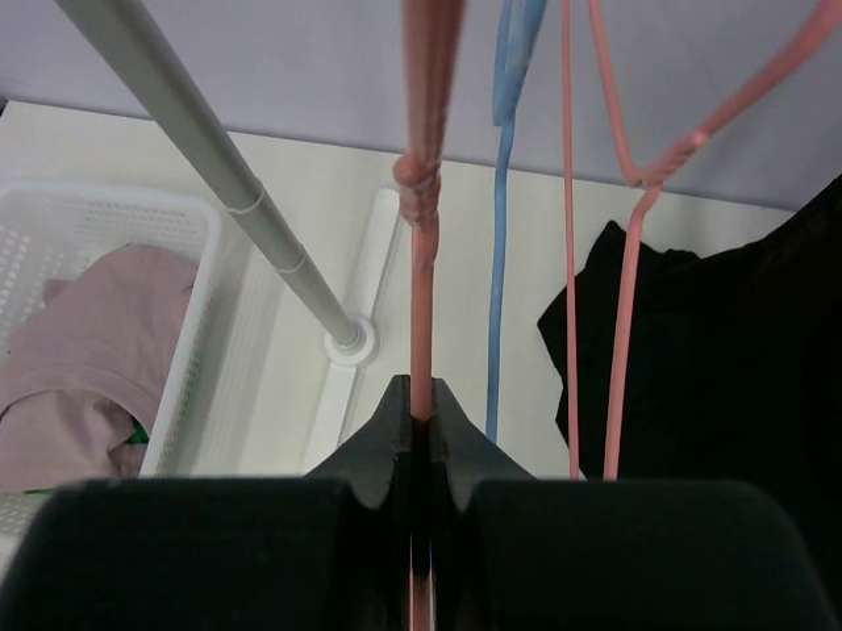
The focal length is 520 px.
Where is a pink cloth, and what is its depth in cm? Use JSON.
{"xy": [86, 368], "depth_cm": 48.5}
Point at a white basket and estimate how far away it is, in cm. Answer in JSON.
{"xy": [57, 226], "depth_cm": 58.0}
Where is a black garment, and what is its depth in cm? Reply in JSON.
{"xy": [734, 377], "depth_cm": 39.7}
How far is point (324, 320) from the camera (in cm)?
43.7
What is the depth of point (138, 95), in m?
0.170
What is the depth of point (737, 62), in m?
0.418
